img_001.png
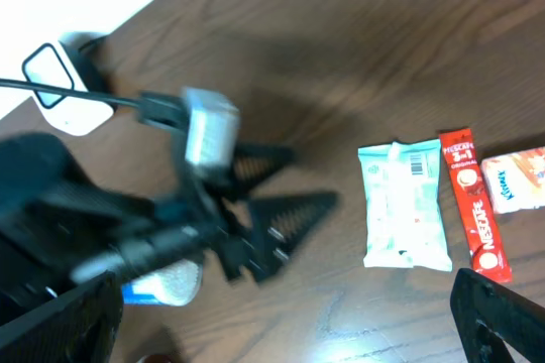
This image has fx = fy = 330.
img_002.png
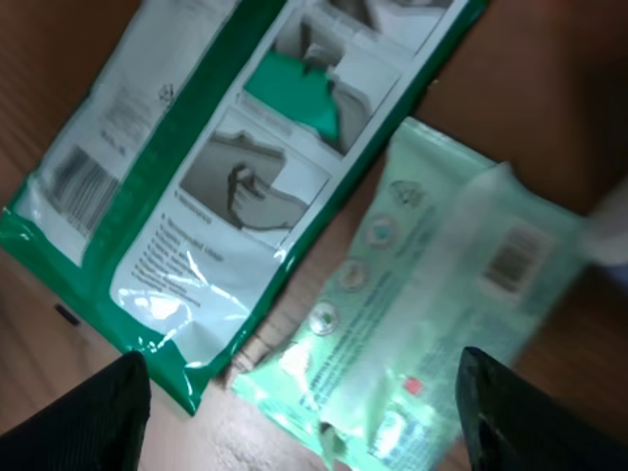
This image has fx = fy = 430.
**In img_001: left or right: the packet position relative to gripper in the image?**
right

